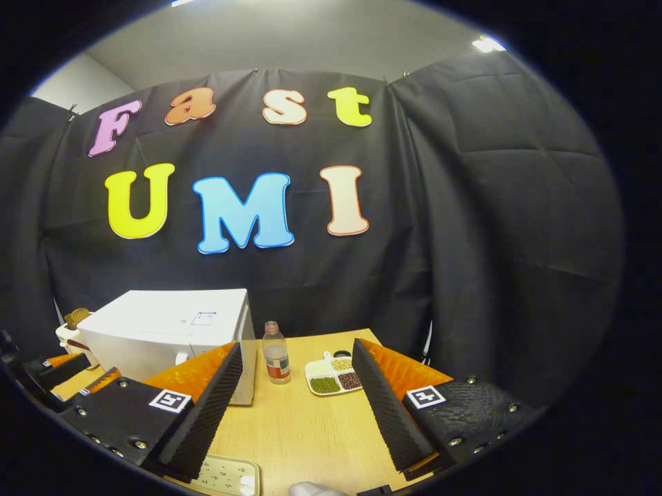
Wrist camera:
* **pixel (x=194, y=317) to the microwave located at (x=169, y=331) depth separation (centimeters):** 7.0
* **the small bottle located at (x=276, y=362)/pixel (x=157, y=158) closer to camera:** small bottle located at (x=276, y=362)
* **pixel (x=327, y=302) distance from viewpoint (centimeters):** 80.5
